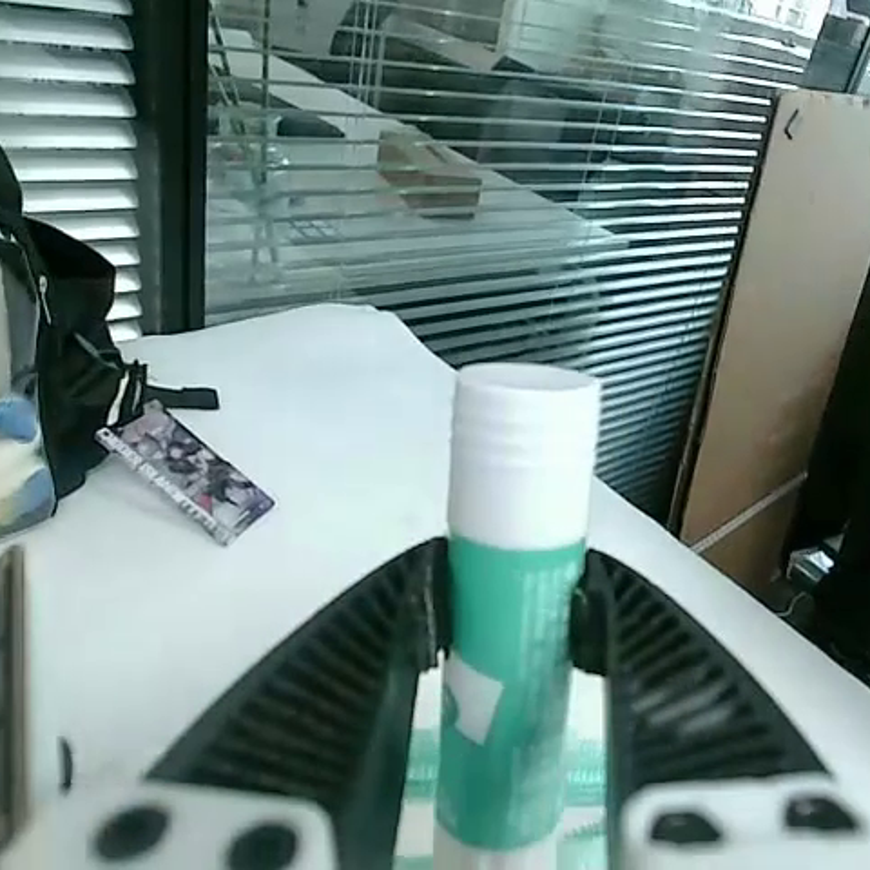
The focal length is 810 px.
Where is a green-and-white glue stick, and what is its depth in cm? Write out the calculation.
Location: (521, 727)
Opposite edges: (452, 615), (568, 622)
Apparent span = sqrt((568 - 452)**2 + (622 - 615)**2) = 116 px
Real span ~ 1.8 cm
Depth = focal length * real span / apparent span = 810 * 1.8 / 116 = 12.6 cm
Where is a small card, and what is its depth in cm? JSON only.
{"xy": [185, 472], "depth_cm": 48.7}
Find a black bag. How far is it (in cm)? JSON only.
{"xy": [31, 347], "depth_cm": 40.6}
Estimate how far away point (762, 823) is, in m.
0.074
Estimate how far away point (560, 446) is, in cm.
11.7
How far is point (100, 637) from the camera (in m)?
0.406
